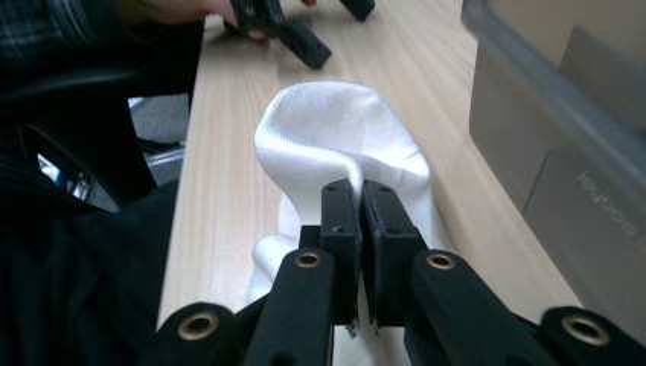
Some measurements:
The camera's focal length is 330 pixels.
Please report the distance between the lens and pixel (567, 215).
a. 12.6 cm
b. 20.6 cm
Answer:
a.
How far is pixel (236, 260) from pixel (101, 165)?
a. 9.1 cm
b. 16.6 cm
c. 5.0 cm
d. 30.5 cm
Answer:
d.
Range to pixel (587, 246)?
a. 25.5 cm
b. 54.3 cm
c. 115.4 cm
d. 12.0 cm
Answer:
d.
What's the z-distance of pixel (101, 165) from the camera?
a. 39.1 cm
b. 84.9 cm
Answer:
a.
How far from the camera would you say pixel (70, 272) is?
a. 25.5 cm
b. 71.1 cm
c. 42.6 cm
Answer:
a.
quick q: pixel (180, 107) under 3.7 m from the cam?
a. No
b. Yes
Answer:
b.
